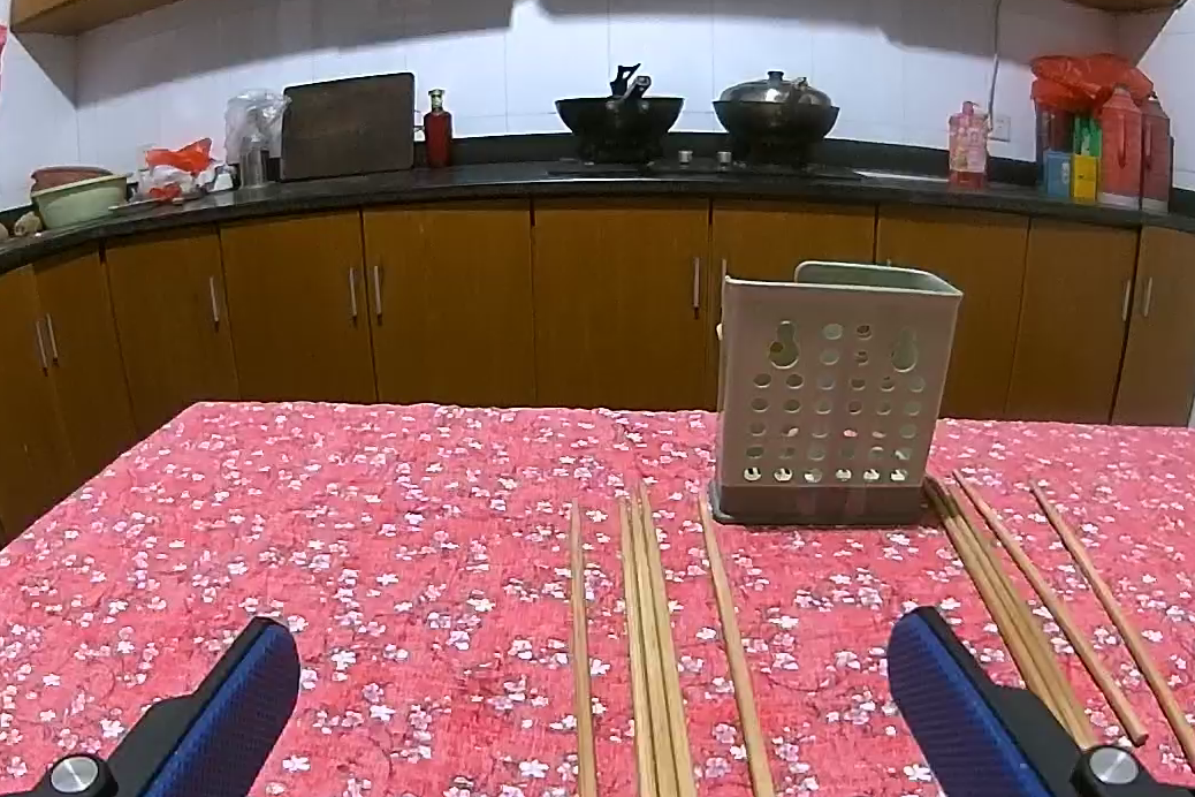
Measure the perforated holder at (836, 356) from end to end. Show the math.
Actual size ~ 15.7 cm
Edge pixels: (830, 525), (843, 263)
Size in the image = sqrt((843 - 830)**2 + (525 - 263)**2) = 262 px
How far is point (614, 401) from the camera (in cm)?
161.0
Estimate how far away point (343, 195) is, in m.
1.448
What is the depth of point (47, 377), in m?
1.293
